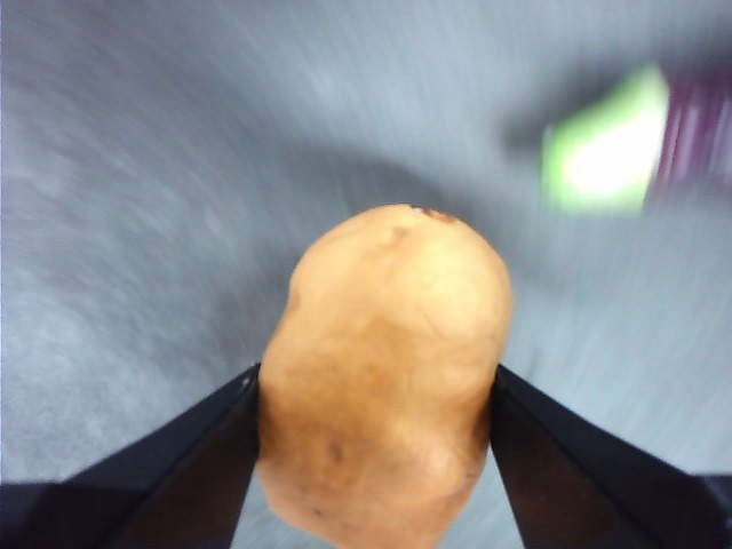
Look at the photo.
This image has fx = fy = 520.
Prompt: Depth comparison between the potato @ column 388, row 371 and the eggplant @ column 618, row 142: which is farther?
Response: eggplant

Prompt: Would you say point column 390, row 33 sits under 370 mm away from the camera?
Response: yep

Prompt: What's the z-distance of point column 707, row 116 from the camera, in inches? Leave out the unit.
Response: 5.5

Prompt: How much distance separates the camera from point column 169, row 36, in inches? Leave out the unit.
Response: 7.0

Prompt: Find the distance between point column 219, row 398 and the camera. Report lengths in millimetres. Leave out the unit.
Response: 108

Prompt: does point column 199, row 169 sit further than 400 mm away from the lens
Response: nope

